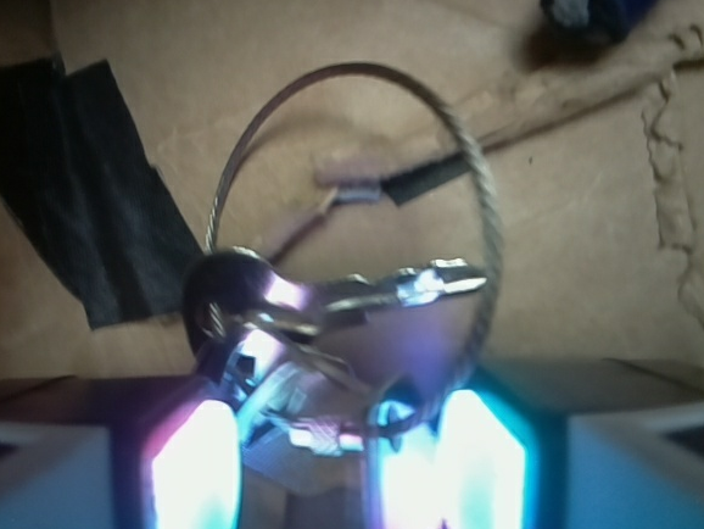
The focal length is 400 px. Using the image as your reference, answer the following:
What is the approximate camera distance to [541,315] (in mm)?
64

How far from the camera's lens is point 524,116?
59mm

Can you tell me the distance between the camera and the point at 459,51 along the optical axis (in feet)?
0.20

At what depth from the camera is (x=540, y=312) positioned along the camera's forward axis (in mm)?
64

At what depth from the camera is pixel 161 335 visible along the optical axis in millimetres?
70

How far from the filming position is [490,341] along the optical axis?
0.07 meters

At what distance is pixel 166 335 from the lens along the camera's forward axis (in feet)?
0.23

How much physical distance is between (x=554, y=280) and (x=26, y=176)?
0.299ft

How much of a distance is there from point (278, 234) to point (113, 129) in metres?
0.04

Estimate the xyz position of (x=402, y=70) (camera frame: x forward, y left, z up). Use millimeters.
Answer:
(63, -8, 31)

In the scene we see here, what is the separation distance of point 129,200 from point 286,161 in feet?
0.10

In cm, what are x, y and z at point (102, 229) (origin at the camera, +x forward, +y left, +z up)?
(6.9, 4.5, 0.6)

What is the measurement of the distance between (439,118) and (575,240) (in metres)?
0.03

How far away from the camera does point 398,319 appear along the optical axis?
0.223ft

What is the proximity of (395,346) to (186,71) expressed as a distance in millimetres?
60

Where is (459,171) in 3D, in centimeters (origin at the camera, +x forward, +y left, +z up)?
(6.4, -1.7, 1.5)

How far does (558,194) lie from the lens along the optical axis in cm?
6.3

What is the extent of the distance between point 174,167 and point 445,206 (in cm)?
4.6
